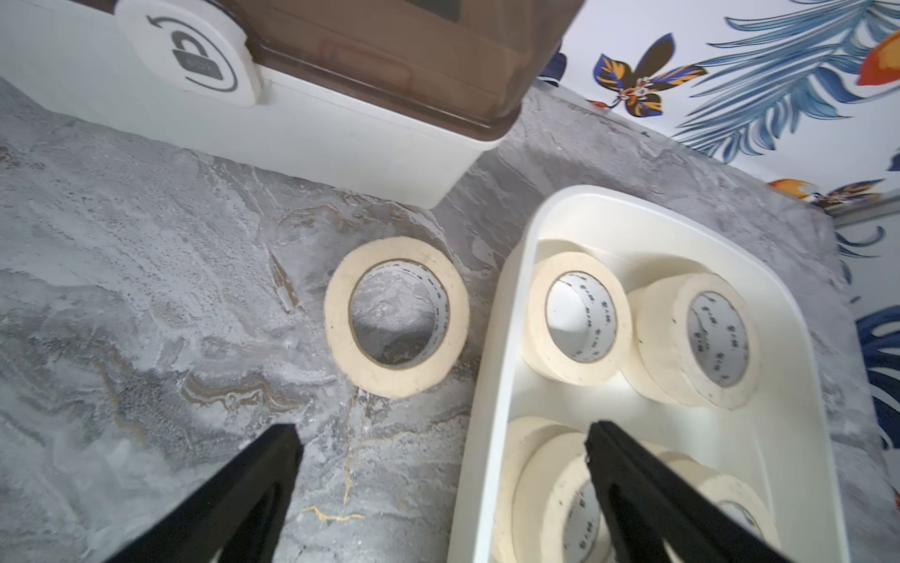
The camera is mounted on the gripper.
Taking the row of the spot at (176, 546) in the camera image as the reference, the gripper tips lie above it.
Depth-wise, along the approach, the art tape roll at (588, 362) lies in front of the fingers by 0.16 metres.
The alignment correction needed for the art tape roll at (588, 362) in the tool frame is 0.13 metres to the right and 0.12 metres down.
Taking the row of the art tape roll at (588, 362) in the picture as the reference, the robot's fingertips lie below it.
